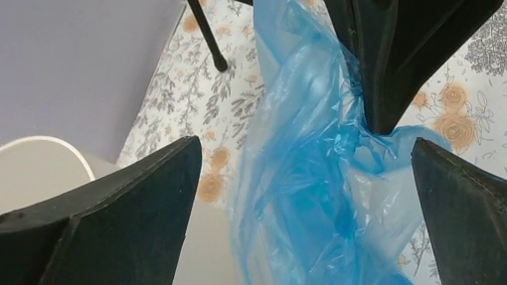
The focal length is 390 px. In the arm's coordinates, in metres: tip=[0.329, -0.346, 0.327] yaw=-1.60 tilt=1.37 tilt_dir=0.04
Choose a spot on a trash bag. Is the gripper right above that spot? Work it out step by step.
Trash bag: at (325, 212)
Spot straight below the gripper: (322, 162)
Gap right in the image: about -0.006 m
Gap up in the image: about -0.017 m
Image right, in the arm's axes = (cos(yaw), sin(yaw)) = (cos(-1.60), sin(-1.60)) = (-0.029, -1.000)
Image up, in the arm's axes = (-sin(yaw), cos(yaw)) = (1.000, -0.029)
Move = gap right * image right + gap up * image up = -0.006 * (-0.029, -1.000) + (-0.017) * (1.000, -0.029) = (-0.017, 0.006) m
New position = tip + move = (0.329, -0.346) + (-0.017, 0.006) = (0.312, -0.340) m
Length of the move = sqrt((-0.017)^2 + 0.006^2) = 0.018 m
Lined up (within 0.02 m)? 0.018 < 0.02, so yes
